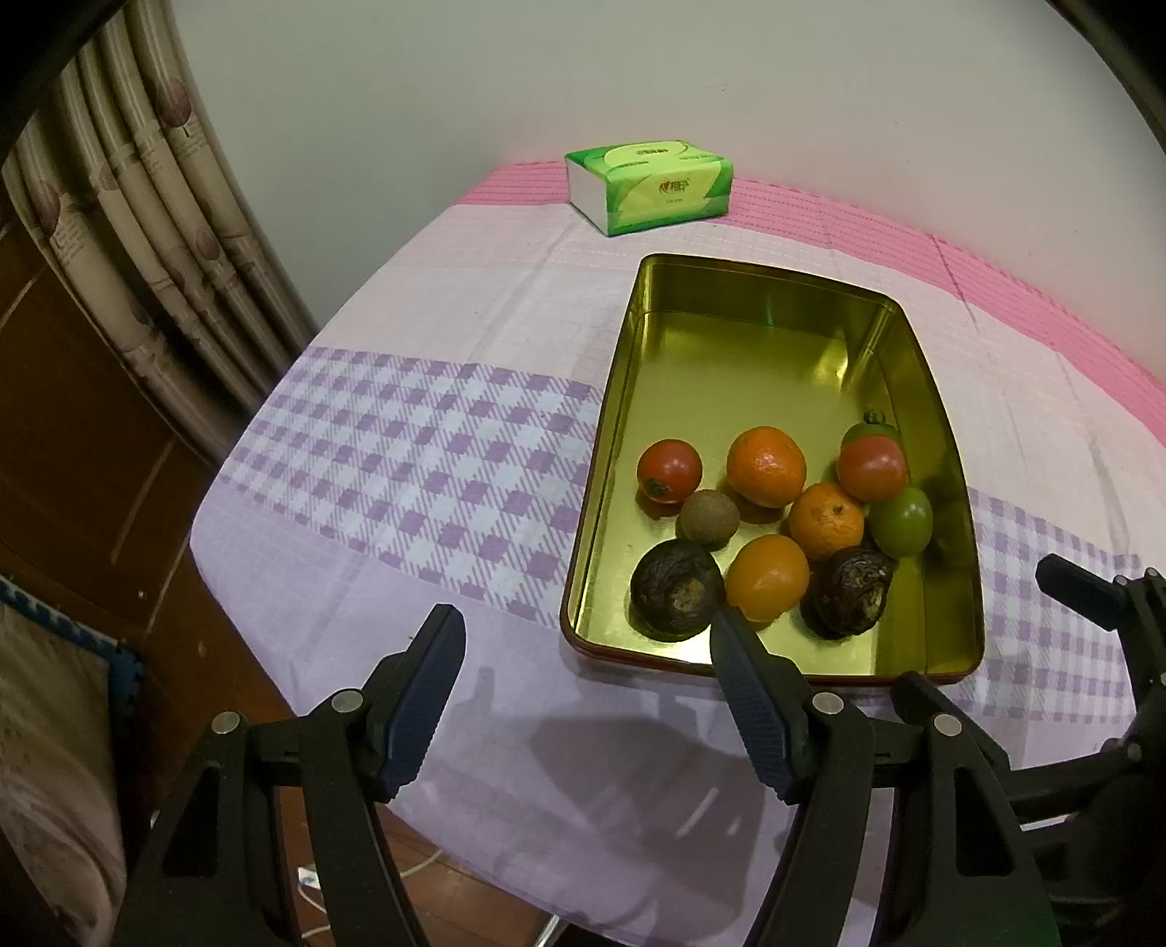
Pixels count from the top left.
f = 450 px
1. Compare the depth of the small red tomato at (x=670, y=471) and the orange at (x=767, y=577); which is closer to the camera?
[A] the small red tomato [B] the orange
B
2. What's the minimum gripper opening that fits around the small red tomato at (x=670, y=471)?
[A] 29 millimetres [B] 19 millimetres [C] 12 millimetres
A
3. Let me know the depth of the tray at (x=722, y=350).
[A] 556 millimetres [B] 1174 millimetres [C] 264 millimetres [D] 2478 millimetres
C
